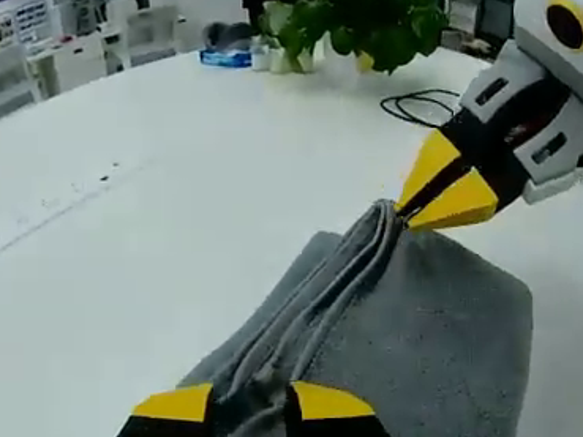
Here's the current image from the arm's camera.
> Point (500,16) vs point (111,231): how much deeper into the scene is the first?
158.5 inches
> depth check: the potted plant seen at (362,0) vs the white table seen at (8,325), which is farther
The potted plant
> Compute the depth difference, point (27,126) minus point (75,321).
13.0 inches
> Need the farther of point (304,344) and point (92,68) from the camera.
Point (92,68)
